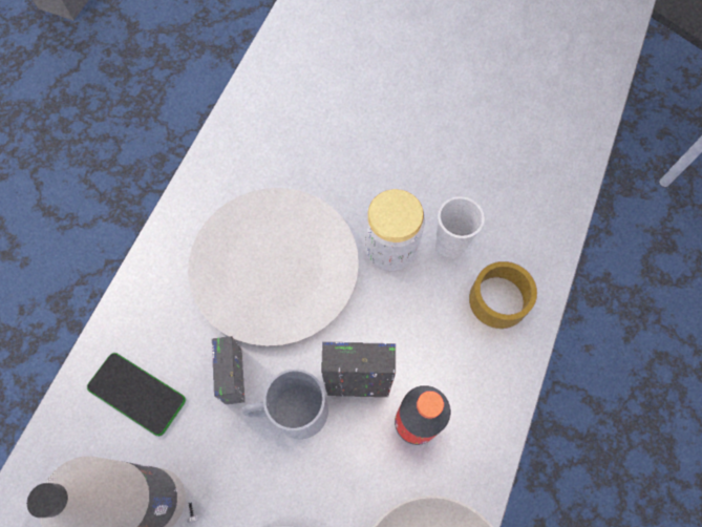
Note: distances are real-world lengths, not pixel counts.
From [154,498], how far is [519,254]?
640 mm

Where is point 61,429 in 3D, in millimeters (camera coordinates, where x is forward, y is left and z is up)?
(845, 423, -243)

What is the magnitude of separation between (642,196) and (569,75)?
30.24 inches

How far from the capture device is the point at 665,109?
1.805 m

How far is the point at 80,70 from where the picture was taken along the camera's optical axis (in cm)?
187.7

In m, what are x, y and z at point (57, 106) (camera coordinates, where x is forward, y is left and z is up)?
(1.825, 0.912, 0.486)

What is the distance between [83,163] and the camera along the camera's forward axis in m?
1.747

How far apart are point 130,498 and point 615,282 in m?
1.382

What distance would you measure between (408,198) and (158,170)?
1.114m

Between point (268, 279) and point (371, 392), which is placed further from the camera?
point (268, 279)

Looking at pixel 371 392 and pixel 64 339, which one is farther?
pixel 64 339

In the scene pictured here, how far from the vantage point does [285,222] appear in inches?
38.01

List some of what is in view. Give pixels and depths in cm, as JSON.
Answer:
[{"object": "mug", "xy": [293, 404], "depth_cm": 85.2}, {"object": "box", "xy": [228, 371], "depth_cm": 79.8}, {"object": "phone", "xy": [136, 394], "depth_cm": 85.6}]

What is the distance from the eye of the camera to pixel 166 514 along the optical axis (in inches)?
28.90

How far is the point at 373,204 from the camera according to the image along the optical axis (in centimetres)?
84.8

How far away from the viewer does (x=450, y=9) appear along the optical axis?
1142mm

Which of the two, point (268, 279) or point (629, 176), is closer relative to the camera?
point (268, 279)

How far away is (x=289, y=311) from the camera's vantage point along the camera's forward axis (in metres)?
0.907
